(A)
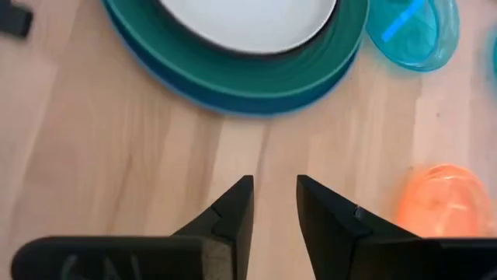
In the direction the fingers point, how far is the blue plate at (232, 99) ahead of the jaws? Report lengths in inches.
4.7
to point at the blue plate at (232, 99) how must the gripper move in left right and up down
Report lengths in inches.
left by 1.0, up by 0.5
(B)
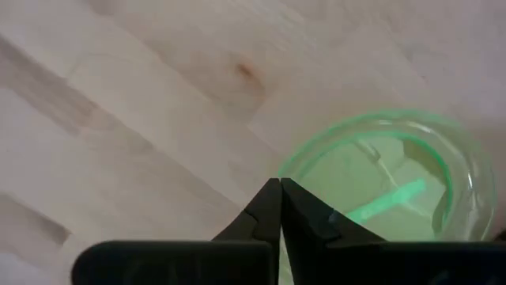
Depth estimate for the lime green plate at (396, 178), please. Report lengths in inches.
7.0
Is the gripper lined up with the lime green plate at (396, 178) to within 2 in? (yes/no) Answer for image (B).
No
